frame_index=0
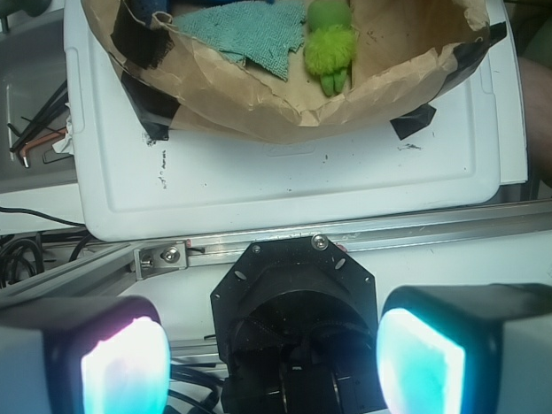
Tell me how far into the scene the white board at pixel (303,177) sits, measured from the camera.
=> 0.258 metres
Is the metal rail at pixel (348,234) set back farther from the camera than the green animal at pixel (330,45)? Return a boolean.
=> true
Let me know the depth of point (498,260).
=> 0.269 metres
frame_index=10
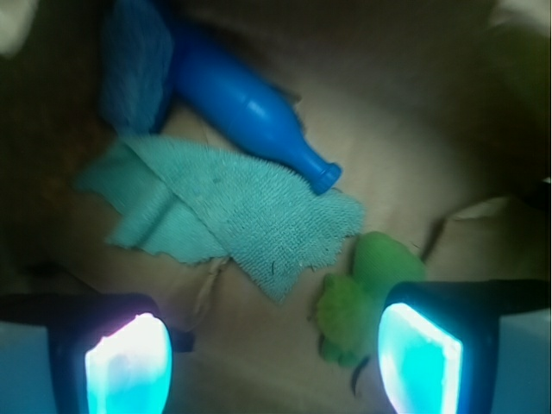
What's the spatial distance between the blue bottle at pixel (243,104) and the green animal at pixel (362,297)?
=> 0.112 metres
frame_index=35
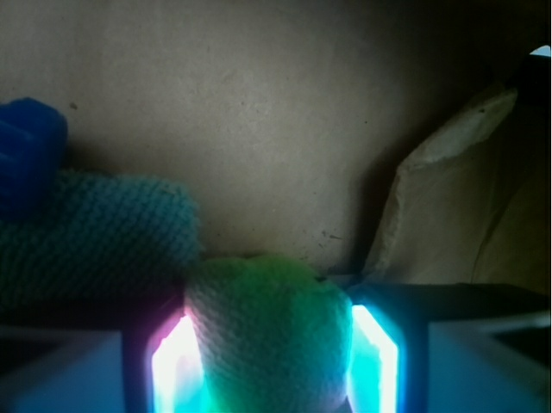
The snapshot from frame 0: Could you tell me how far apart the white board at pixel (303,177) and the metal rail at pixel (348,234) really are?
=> 0.065 metres
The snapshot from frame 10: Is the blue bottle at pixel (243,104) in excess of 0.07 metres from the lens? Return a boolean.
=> true
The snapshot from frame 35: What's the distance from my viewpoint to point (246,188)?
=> 0.087 metres
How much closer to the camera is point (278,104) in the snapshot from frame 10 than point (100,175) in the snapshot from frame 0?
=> 0.108 metres
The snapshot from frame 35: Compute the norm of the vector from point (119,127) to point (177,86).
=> 0.019 metres
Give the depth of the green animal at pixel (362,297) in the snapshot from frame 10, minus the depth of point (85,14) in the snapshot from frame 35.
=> 0.071 metres
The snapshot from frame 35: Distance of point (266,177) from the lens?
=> 0.089 metres
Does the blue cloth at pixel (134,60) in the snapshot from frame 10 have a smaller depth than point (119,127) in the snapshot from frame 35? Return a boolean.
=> false
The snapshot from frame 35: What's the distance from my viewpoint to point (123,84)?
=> 0.073 metres
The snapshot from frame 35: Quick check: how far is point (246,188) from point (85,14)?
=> 0.063 metres
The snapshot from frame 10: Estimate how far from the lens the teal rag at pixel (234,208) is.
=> 0.151 metres
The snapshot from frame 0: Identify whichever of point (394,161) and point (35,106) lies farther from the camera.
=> point (35,106)
